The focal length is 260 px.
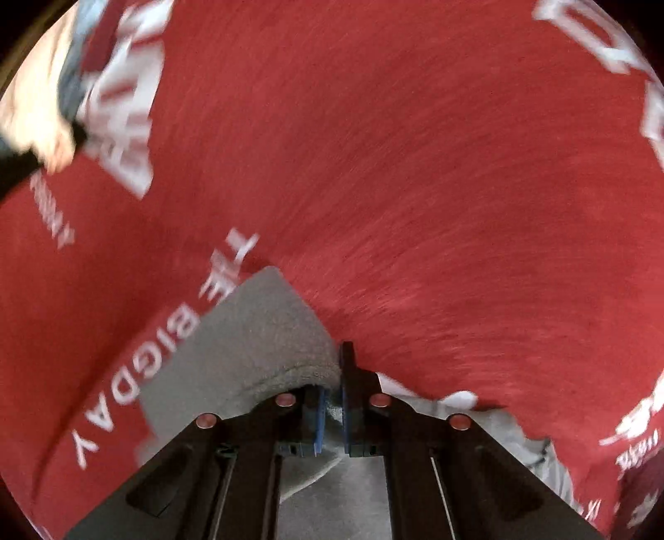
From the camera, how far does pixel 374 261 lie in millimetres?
185

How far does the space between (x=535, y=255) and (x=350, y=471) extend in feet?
0.651

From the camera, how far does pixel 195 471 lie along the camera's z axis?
42mm

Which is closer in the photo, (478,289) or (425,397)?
(478,289)

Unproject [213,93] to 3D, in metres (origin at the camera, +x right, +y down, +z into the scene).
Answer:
(-0.108, -0.172, 0.163)

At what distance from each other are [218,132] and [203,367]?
194mm

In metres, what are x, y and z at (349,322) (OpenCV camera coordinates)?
(0.014, 0.034, 0.226)

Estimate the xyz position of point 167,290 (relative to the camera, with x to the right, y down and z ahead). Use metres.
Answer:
(-0.167, 0.006, 0.218)

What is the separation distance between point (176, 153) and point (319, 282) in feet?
0.706

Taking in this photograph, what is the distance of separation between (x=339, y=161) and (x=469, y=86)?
0.335 ft

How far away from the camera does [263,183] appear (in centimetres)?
19.1

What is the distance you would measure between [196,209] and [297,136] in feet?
0.463

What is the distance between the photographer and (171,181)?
0.767ft

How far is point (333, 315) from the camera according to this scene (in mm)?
228

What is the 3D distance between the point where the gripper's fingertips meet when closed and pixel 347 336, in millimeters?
105

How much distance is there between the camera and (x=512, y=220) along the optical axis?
129 mm

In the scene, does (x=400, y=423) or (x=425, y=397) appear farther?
(x=425, y=397)

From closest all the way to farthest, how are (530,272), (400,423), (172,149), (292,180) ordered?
(400,423) < (530,272) < (292,180) < (172,149)

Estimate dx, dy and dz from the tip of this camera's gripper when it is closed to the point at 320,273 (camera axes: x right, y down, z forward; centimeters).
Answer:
(-1.1, -4.3, 8.0)

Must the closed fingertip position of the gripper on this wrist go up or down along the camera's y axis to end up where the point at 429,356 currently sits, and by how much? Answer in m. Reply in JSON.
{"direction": "down", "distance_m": 0.030}

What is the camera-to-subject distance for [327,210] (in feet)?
0.590

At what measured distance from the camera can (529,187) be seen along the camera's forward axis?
0.379 feet

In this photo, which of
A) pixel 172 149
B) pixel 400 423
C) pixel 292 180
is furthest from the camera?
pixel 172 149

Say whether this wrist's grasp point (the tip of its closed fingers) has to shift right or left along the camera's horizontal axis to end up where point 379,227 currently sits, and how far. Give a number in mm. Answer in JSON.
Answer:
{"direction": "right", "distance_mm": 32}

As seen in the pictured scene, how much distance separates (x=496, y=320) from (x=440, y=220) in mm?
90

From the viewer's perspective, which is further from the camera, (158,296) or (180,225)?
(180,225)

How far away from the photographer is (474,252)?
0.149m
